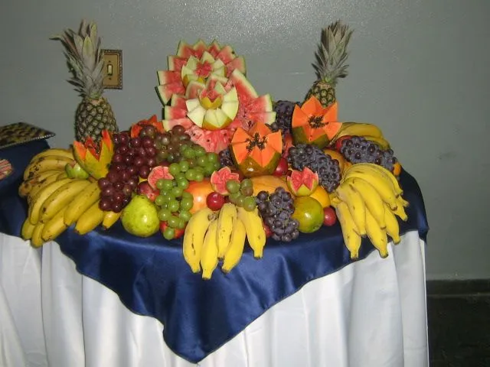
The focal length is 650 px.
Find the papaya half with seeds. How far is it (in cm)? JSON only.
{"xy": [256, 150], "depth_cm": 156.8}
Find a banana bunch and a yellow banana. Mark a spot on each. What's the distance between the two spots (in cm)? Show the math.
Banana bunch: at (59, 199), depth ≈ 155.9 cm
Yellow banana: at (196, 237), depth ≈ 144.9 cm
Difference in the image plane ≈ 34.8 cm
Depth difference = 155.9 - 144.9 = 11.0 cm
Straight-line distance = √(difference in the image plane² + depth difference²) = √(34.8² + 11.0²) = 36.5 cm
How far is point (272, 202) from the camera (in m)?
1.465
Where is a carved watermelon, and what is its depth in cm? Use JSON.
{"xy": [196, 68], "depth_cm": 187.7}
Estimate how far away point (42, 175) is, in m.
1.707
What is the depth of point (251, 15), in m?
2.314
